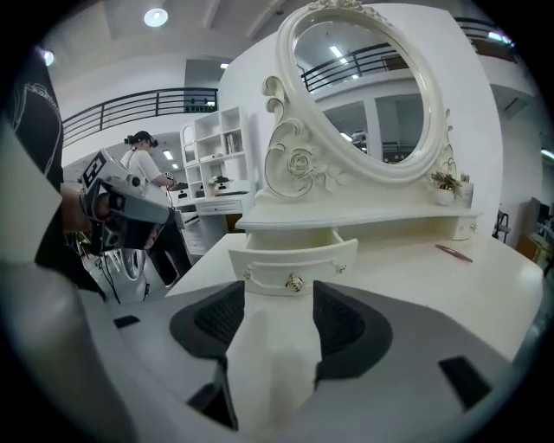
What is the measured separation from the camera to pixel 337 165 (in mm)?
278

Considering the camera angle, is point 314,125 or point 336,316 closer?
point 336,316

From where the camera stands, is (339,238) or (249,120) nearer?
(339,238)

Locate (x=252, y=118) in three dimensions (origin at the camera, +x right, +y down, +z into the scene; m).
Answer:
(-0.349, -1.441, 1.565)

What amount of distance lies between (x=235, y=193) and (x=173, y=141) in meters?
2.826

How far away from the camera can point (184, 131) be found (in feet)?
4.748

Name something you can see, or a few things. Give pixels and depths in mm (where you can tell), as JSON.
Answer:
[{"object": "mirror", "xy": [369, 95]}, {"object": "round knob", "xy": [294, 283], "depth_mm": 149}]

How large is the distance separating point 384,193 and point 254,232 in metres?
0.331

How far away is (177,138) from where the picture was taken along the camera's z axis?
2.488 metres

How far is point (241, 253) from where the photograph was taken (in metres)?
0.159

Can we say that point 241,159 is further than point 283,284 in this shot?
Yes

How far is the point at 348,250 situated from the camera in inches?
6.03

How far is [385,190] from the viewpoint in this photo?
273 mm

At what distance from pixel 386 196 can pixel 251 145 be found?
186.7 cm

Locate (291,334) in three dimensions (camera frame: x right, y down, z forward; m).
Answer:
(0.016, 0.129, 0.118)

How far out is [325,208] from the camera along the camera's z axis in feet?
0.876

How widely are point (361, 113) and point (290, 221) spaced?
3211 millimetres

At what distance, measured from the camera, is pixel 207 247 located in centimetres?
158.6
